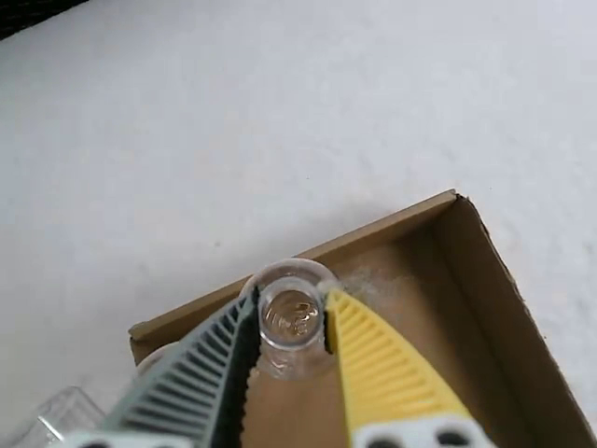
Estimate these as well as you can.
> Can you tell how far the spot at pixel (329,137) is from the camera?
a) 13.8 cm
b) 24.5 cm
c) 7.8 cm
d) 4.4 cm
b)
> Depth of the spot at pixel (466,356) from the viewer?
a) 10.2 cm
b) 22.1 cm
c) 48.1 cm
b)
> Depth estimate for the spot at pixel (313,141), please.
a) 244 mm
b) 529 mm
a)
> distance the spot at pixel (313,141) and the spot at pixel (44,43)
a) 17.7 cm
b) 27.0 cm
a)
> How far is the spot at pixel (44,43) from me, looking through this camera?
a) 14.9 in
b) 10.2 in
b)
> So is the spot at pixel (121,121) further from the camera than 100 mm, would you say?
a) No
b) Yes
b)
